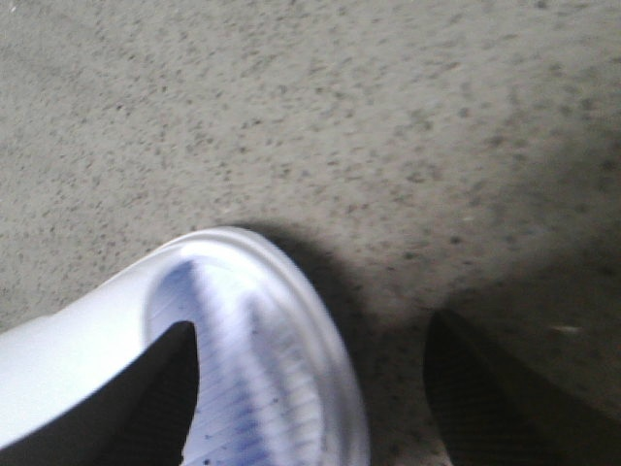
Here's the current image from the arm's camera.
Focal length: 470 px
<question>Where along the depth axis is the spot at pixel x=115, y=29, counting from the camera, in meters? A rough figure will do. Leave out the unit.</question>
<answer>0.24</answer>
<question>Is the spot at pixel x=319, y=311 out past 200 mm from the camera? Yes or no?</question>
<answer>no</answer>
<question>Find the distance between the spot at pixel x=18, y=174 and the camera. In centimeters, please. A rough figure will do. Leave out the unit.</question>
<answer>27</answer>
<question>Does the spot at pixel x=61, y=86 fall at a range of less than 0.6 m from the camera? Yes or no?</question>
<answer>yes</answer>
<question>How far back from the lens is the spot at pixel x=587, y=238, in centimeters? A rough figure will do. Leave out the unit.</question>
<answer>11</answer>
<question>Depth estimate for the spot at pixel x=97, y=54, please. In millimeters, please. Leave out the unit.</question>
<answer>243</answer>
